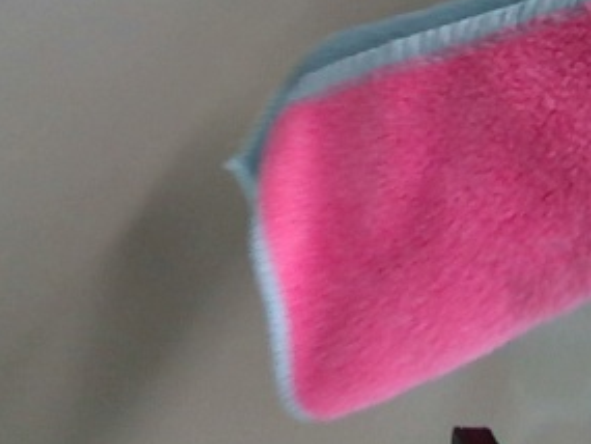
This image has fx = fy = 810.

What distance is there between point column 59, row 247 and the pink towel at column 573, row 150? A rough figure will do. 31 centimeters
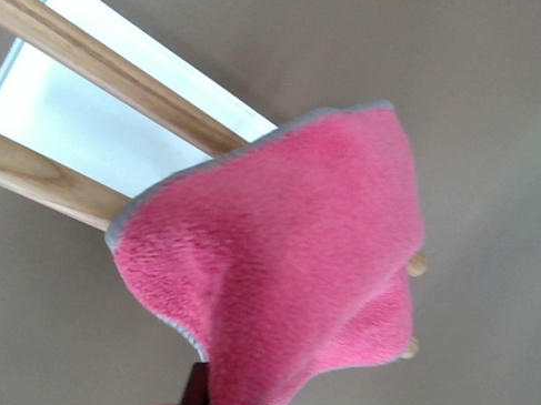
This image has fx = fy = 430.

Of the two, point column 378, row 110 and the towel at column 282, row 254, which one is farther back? Point column 378, row 110
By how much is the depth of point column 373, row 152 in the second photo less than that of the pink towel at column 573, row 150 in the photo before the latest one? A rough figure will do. 15 centimeters
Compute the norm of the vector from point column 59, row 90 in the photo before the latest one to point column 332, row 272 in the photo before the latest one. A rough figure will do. 27 centimeters
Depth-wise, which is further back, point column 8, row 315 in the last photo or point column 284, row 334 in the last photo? Point column 8, row 315 in the last photo
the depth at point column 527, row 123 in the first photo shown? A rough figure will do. 31 centimeters
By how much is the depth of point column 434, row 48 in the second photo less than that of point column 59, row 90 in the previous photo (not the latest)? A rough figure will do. 18 centimeters
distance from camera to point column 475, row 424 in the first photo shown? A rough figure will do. 72 centimeters
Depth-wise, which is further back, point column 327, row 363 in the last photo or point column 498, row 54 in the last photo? Point column 498, row 54 in the last photo
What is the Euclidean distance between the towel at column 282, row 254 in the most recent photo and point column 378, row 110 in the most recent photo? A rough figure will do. 7 centimeters
